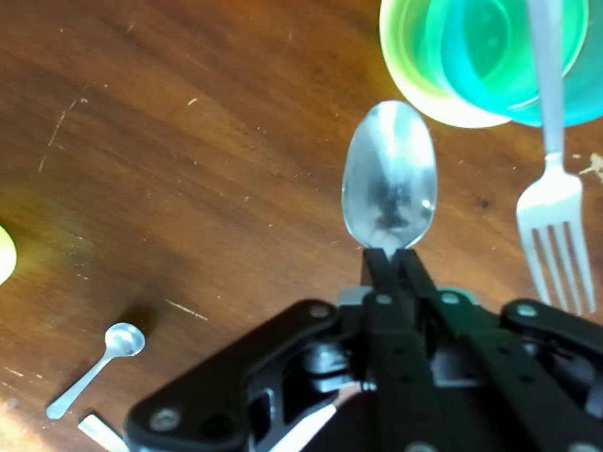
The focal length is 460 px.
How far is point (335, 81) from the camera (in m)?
0.32
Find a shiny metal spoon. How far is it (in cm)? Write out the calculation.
Pixel: (391, 176)
Edges: (343, 175), (436, 181)
Span in the image = √((436 - 343)² + (181 - 175)²) = 93 px
True span ≈ 3.3 cm
Depth = focal length × true span / span in the image = 460 × 3.3 / 93 = 16.3 cm
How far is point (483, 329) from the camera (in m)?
0.11
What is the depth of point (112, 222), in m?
0.35
